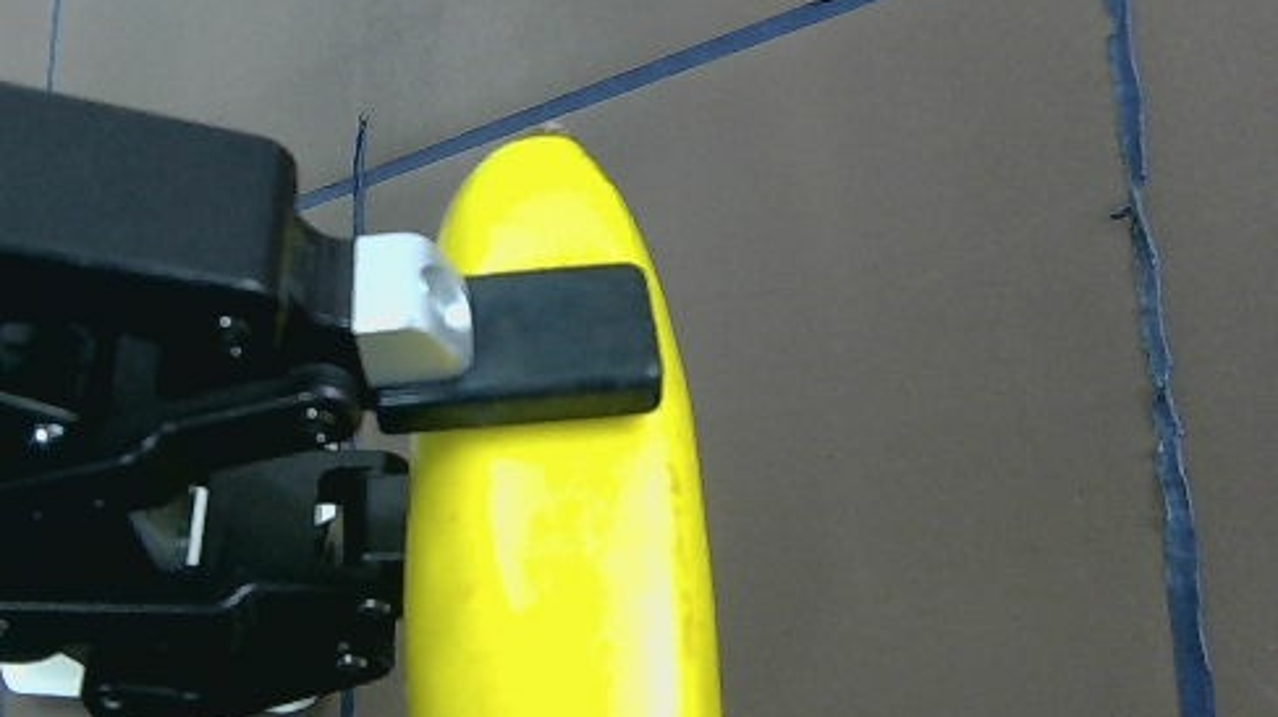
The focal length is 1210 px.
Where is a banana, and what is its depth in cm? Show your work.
Location: (561, 629)
Edges: (409, 570), (704, 554)
Span in pixels = sqrt((704 - 409)**2 + (570 - 554)**2) = 295 px
Real span ~ 3.8 cm
Distance = focal length * real span / span in pixels = 1210 * 3.8 / 295 = 15.6 cm
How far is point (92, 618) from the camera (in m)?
0.199
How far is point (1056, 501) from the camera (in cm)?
40.3
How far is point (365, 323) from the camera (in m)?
0.150
